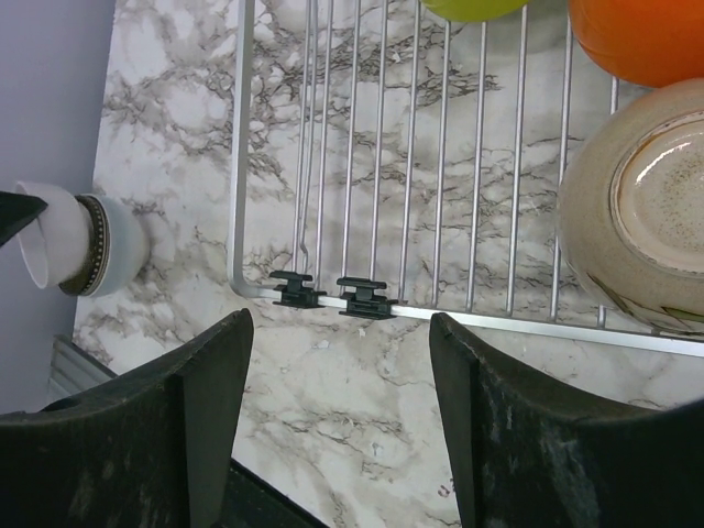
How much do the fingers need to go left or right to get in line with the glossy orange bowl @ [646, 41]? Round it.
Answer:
13cm right
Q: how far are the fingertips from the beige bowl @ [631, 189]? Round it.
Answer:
~12cm
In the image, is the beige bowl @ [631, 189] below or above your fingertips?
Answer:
Above
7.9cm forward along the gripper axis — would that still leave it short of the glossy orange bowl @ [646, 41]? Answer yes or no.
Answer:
Yes
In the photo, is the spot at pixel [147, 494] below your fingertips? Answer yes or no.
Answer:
Yes
